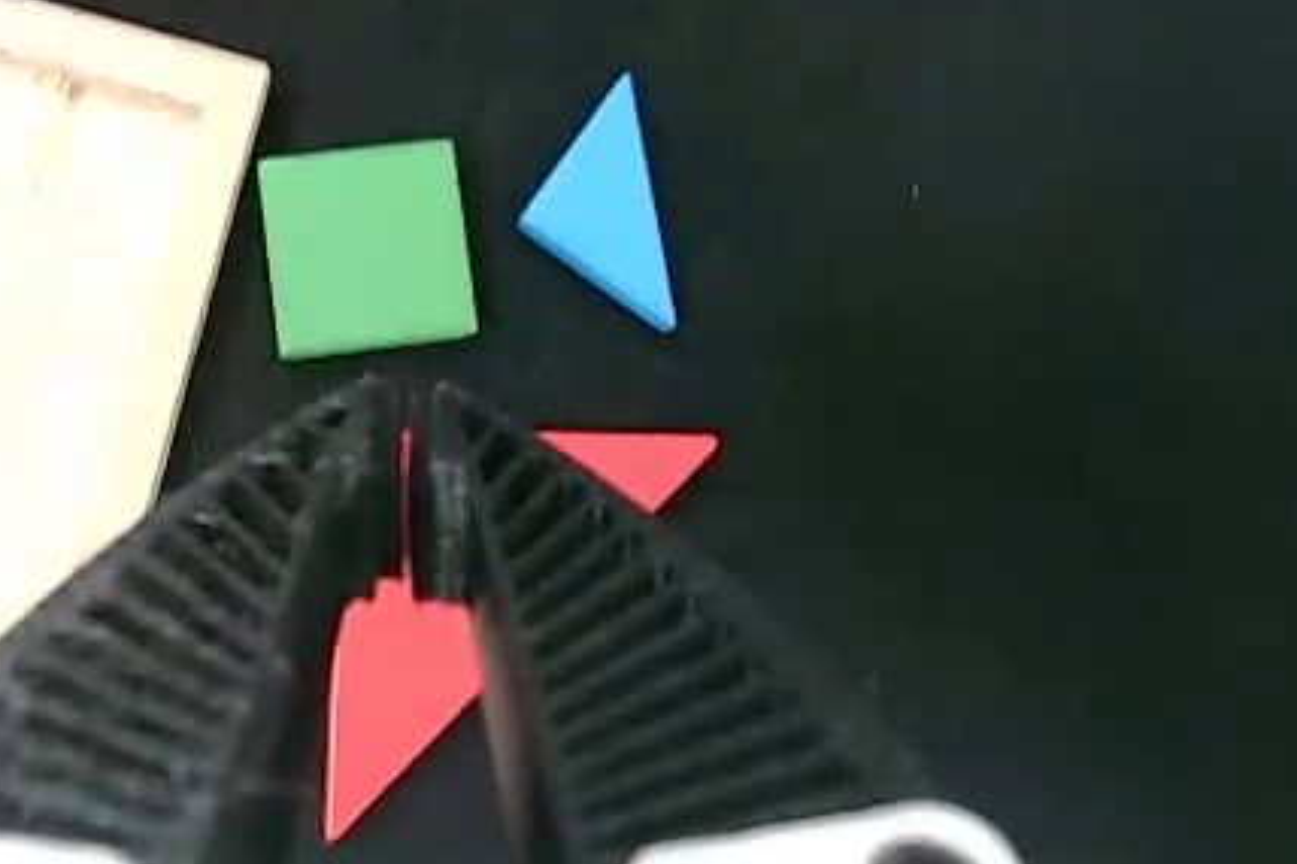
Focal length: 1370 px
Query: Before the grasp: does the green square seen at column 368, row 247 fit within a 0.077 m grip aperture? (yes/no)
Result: yes
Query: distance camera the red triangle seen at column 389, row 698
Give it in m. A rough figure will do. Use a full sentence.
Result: The red triangle seen at column 389, row 698 sits 0.24 m from the camera.
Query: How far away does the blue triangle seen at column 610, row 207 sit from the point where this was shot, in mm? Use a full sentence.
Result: In this image, the depth of the blue triangle seen at column 610, row 207 is roughly 250 mm.
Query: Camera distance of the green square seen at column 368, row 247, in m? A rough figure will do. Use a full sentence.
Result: The z-distance from the camera to the green square seen at column 368, row 247 is 0.24 m.
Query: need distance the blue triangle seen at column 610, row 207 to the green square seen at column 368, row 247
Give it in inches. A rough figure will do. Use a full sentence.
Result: The segment joining the blue triangle seen at column 610, row 207 and the green square seen at column 368, row 247 has a length of 2 in.
